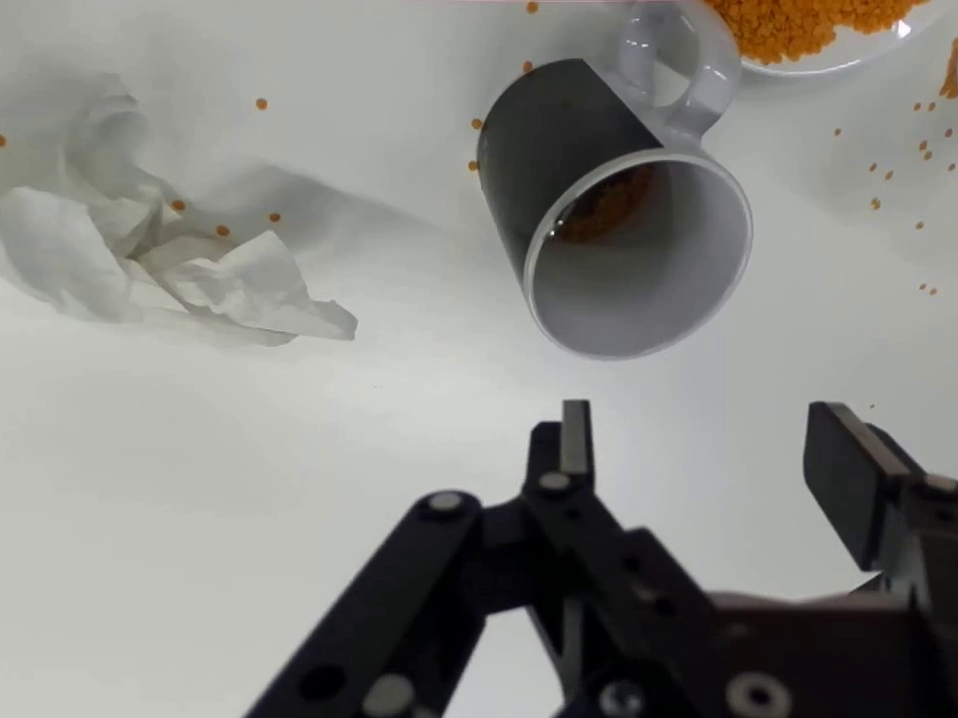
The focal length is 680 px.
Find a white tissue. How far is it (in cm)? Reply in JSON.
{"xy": [55, 212], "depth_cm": 22.4}
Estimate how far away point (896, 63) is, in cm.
33.7
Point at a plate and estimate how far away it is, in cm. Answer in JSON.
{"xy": [853, 48], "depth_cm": 30.9}
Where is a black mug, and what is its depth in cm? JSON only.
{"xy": [619, 207], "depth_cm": 32.4}
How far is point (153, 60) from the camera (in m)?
0.249
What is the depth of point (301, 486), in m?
0.411
